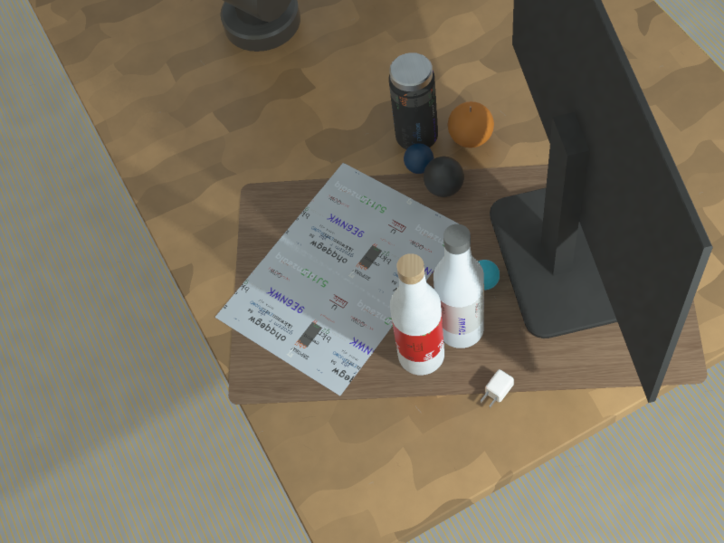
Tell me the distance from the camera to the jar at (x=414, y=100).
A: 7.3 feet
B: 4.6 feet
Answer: B
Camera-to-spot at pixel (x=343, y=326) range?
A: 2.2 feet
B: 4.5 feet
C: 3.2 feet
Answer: B
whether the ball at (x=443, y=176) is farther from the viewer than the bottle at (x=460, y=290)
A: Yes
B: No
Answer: A
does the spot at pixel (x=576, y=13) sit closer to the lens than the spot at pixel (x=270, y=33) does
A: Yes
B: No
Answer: A
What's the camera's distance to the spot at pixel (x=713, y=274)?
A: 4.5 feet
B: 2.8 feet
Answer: A
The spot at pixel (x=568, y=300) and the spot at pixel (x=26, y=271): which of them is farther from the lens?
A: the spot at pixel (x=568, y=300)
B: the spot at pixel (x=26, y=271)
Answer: B
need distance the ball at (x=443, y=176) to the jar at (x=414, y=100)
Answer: 0.4 feet
